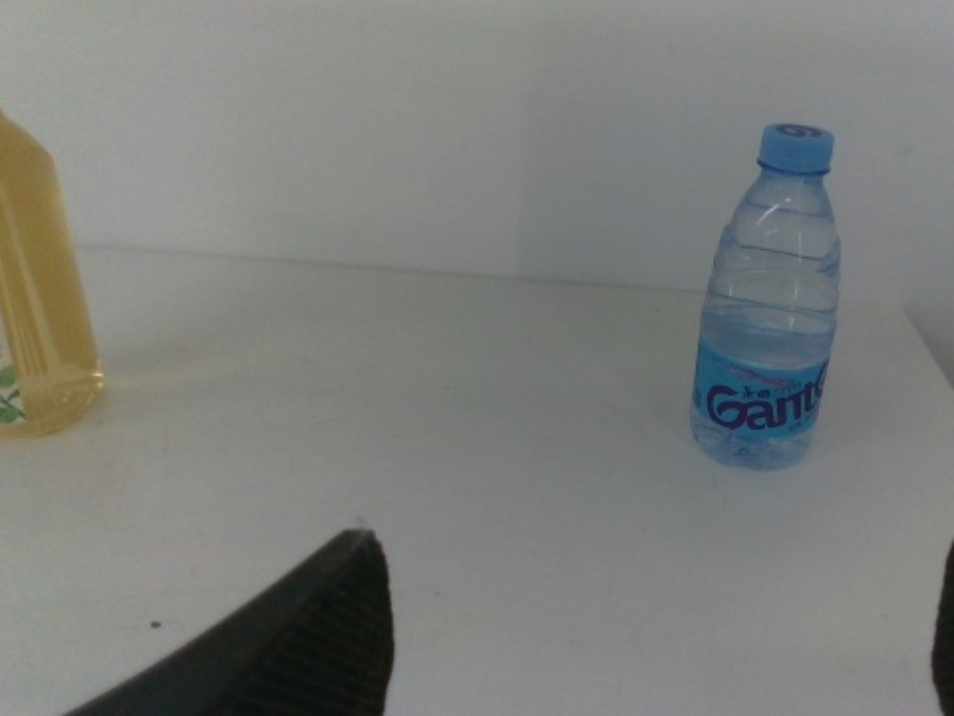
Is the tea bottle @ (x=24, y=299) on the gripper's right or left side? Left, no doubt.
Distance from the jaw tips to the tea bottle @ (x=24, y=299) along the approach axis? The tea bottle @ (x=24, y=299): 279 mm.
